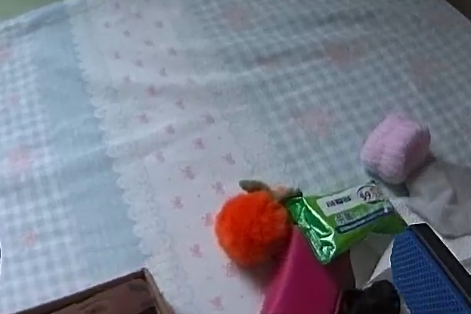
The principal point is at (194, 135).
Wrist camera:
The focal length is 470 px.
What is the position of the orange pom-pom expressed in the camera frame? Axes: x forward, y left, z up. Answer in cm.
(41.8, -4.7, -12.3)

Give the green wipes pack's coordinates in the camera frame, in cm, with axes x forward, y left, z up.
(40.8, -12.5, -12.1)

